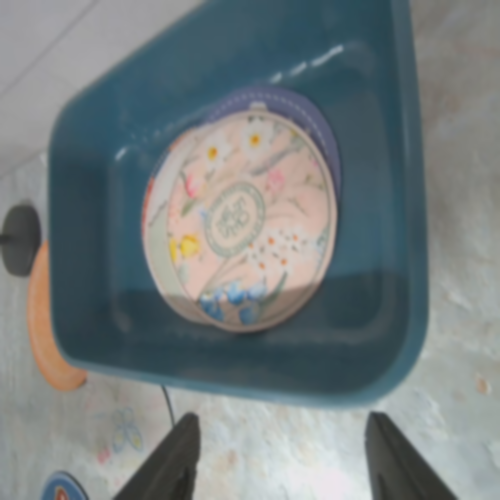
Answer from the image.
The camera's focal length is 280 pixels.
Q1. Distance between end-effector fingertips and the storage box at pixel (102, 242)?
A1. 33.4 cm.

